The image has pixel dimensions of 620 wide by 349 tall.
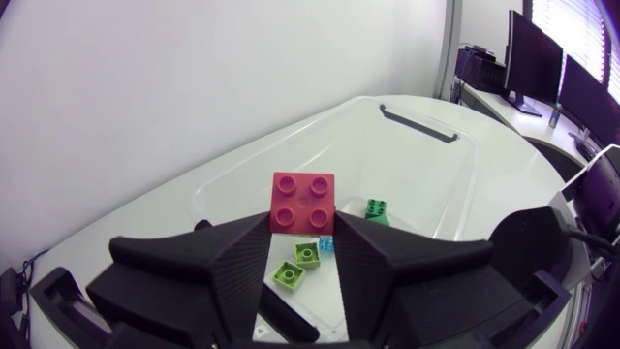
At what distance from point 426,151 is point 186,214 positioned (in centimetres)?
41.7

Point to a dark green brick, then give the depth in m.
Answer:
(377, 207), 0.335 m

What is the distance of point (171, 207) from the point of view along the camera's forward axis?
0.375 m

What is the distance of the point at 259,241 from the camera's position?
8.0 centimetres

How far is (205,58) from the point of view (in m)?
0.380

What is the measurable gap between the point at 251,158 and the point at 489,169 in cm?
58.2

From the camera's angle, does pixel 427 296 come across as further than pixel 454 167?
No

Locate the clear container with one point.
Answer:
(425,179)

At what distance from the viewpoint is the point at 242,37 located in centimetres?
40.8

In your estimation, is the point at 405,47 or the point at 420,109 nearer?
the point at 420,109

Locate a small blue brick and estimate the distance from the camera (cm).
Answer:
(325, 245), 29.7 cm

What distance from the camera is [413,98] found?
76.6 cm

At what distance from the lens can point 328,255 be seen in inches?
11.69

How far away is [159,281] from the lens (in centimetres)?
3.7

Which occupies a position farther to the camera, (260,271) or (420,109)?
(420,109)

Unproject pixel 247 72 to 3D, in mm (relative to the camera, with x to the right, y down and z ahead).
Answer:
(-120, -194, 459)

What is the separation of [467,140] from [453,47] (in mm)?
717

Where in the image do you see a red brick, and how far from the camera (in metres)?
(302,203), 0.104 metres

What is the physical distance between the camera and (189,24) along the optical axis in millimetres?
321

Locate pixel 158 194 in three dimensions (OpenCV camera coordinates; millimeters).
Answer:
(-311, 79, 402)

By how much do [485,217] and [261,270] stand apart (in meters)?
0.451
